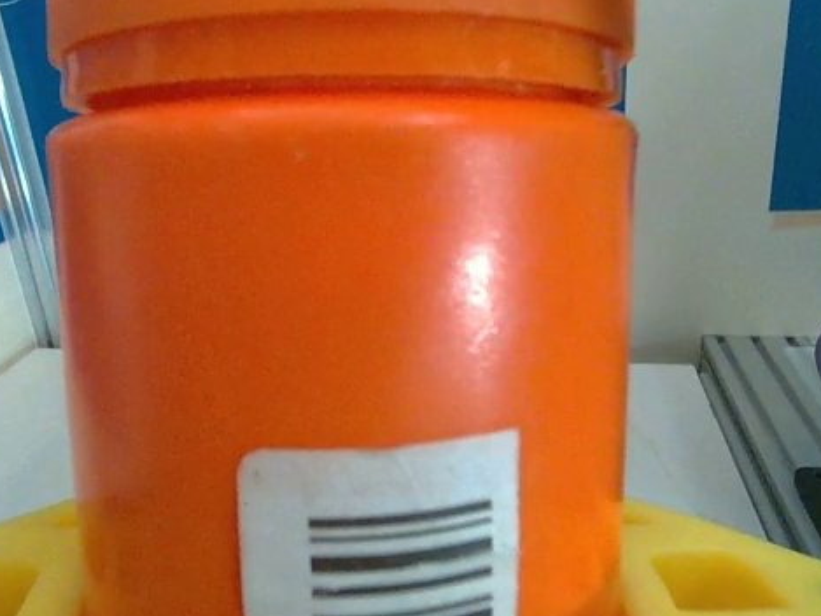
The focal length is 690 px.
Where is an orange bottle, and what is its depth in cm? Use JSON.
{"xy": [340, 370], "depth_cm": 5.0}
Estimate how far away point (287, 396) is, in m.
0.050
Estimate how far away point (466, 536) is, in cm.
5.3
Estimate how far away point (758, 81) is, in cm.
57.2
